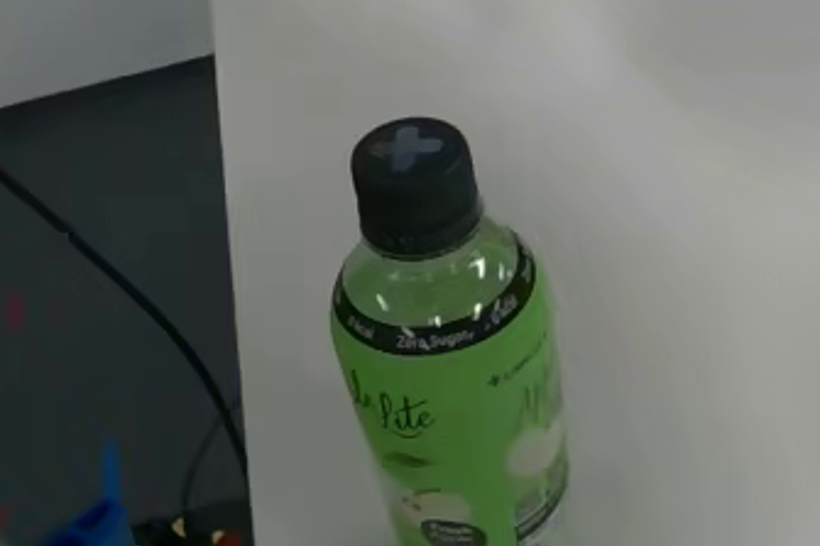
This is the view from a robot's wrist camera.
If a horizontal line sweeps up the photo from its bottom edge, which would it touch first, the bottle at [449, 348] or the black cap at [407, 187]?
the bottle

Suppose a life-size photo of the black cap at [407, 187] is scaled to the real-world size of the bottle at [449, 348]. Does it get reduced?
no

